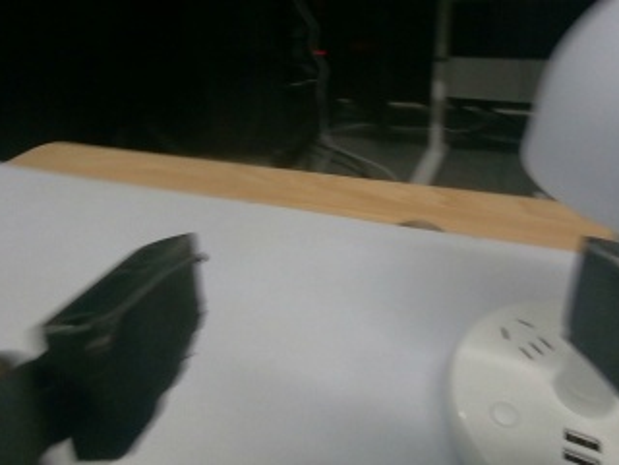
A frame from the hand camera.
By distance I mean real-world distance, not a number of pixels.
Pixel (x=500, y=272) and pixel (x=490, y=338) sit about 9.2cm from each other.
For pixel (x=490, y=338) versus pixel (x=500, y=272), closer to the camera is pixel (x=490, y=338).
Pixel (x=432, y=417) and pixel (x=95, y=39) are 141.5cm apart.
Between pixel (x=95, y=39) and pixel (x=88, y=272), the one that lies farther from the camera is pixel (x=95, y=39).
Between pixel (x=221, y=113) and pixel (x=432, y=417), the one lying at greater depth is pixel (x=221, y=113).
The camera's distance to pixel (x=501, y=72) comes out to 149.7cm.
